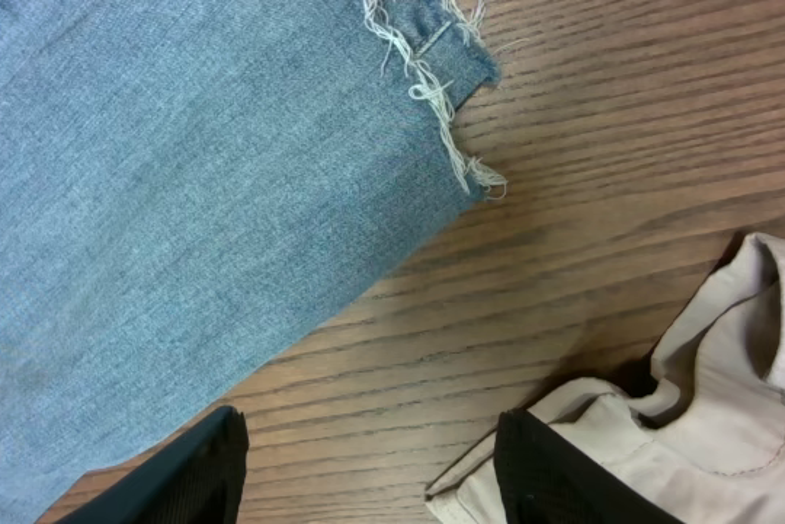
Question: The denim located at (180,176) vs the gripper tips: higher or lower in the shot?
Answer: In the shot, the denim located at (180,176) appears higher than the gripper tips.

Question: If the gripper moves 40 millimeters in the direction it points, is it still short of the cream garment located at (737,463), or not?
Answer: Nope

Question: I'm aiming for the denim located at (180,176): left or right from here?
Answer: Left, no doubt.

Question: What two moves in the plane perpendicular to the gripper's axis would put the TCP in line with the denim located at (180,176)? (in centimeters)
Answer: In the gripper frame, pointing the fingers straight at the denim located at (180,176) calls for a shift of 7.7 centimeters left and 2.3 centimeters up.

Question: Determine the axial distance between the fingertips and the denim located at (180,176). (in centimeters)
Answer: 11.5 centimeters in the pointing direction.

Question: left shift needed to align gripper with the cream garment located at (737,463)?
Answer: Nope

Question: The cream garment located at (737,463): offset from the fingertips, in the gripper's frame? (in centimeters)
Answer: Go 10.8 centimeters right, 4.0 centimeters down and 2.9 centimeters forward.

